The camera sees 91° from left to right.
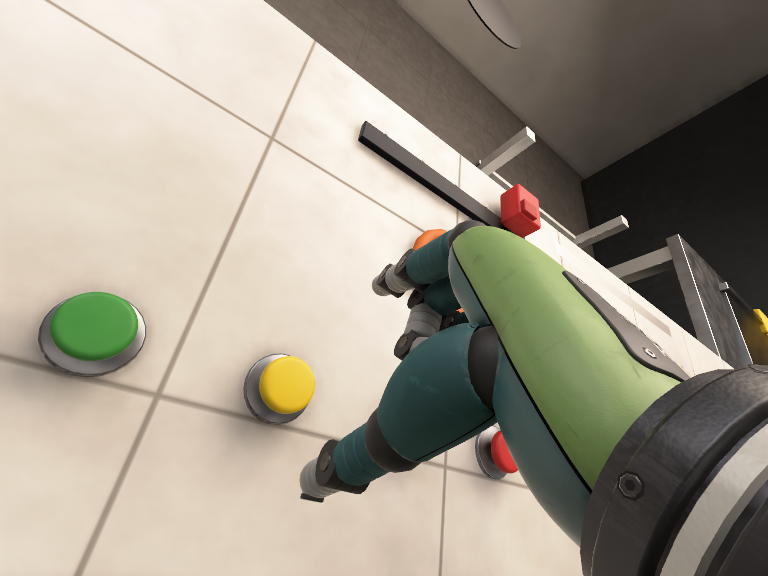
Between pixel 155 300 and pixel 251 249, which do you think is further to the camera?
pixel 251 249

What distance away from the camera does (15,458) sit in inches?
7.51

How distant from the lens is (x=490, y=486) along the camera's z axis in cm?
37.1

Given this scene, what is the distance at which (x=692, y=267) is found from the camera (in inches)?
50.06

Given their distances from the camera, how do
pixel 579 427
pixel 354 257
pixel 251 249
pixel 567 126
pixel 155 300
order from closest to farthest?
1. pixel 579 427
2. pixel 155 300
3. pixel 251 249
4. pixel 354 257
5. pixel 567 126

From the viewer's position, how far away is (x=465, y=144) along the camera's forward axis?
2.44m

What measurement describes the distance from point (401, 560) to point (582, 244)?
1.07m

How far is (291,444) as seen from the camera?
0.27 m

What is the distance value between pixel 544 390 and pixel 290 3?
2367 mm

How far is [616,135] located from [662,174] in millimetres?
546

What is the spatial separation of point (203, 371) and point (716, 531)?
0.27 m

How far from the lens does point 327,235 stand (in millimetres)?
361

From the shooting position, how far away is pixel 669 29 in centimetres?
248.2

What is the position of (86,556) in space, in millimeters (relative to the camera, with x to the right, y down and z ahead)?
(-154, 139, 193)

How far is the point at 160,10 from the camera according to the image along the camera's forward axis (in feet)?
1.11

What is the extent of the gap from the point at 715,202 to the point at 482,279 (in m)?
3.27

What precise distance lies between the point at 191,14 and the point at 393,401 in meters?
0.43

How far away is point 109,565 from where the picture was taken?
197mm

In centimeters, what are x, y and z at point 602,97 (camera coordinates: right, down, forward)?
(170.5, -148.7, 291.7)

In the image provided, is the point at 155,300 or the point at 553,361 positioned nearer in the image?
the point at 553,361

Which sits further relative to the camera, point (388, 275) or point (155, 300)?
point (155, 300)

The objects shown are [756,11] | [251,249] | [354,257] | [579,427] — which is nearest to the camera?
[579,427]

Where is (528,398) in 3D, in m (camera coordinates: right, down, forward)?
(0.031, 0.023, 0.079)
